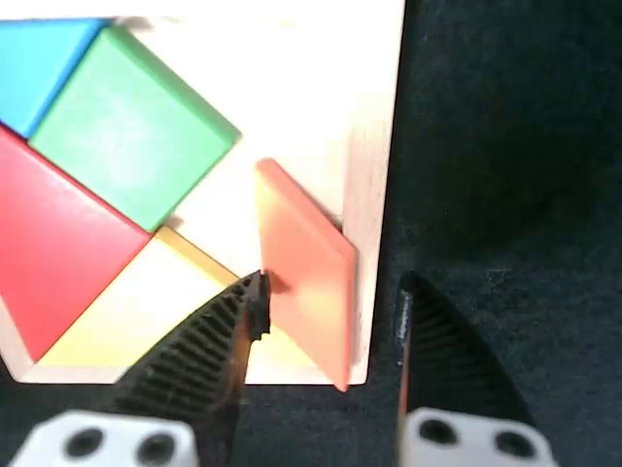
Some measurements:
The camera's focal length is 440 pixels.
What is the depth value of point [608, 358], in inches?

6.0 inches.

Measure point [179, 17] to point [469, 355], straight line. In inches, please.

About 3.8 inches apart.

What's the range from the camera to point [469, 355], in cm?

The camera is 9.4 centimetres from point [469, 355].

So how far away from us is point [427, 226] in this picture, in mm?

It's 125 millimetres away.

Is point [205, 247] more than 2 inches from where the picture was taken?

Yes

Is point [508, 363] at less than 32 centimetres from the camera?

Yes

